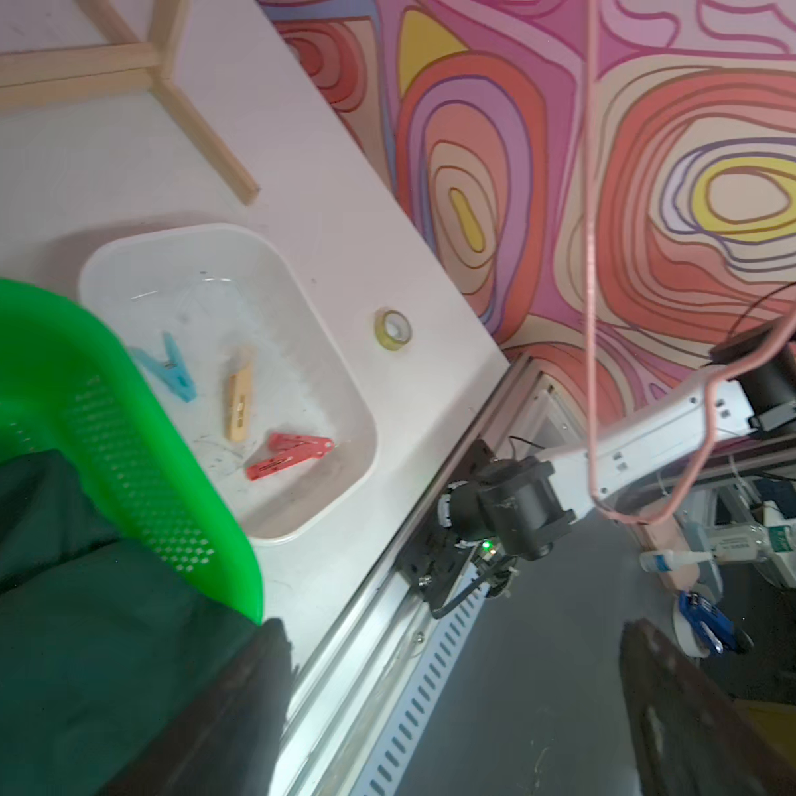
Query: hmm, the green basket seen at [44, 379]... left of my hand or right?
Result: That's left.
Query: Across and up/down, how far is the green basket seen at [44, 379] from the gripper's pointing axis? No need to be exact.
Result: Move the gripper 27 centimeters left and 4 centimeters down.
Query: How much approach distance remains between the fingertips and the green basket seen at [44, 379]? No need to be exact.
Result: Estimated 20 centimeters.
